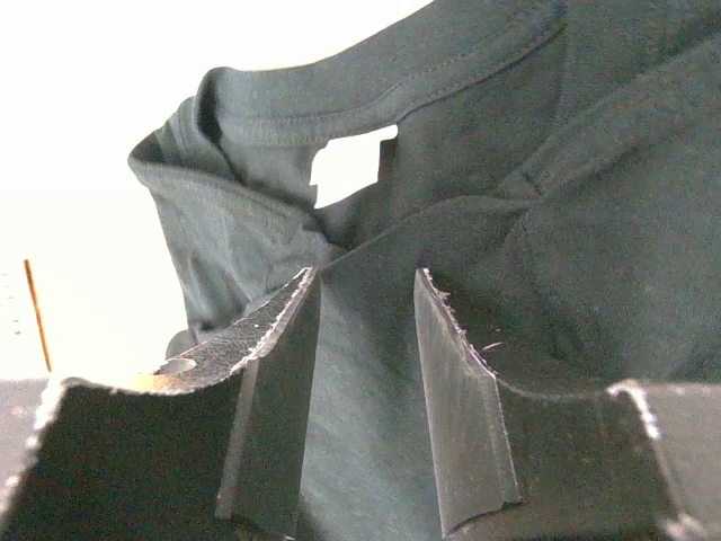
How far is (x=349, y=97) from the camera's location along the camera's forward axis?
6.54 inches

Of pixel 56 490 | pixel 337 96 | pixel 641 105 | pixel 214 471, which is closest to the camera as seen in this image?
pixel 56 490

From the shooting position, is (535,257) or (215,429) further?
(535,257)

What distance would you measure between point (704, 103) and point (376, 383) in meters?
0.140

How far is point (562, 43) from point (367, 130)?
0.073m

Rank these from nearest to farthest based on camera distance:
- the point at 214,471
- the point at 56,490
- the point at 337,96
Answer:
the point at 56,490 < the point at 214,471 < the point at 337,96

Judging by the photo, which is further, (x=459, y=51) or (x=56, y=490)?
(x=459, y=51)

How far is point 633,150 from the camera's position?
11.3cm

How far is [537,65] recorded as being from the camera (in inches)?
5.03

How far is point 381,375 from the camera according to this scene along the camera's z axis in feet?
0.573

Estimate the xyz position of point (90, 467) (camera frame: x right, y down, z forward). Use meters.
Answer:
(-0.027, 0.018, 0.038)

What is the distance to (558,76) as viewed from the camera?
0.126 meters

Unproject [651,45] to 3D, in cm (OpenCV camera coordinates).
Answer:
(7.2, -5.9, 10.7)

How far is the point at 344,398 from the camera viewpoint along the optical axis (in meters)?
0.185

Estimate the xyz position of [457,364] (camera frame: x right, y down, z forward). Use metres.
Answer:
(0.017, 0.019, 0.088)

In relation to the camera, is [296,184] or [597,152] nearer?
[597,152]

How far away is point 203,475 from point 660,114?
0.425 ft

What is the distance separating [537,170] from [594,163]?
0.016 m

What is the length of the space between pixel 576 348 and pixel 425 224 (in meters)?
0.062

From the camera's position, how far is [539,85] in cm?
13.0

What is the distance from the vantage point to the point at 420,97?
0.149m

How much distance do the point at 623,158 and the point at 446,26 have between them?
7.1 cm

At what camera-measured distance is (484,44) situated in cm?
13.3
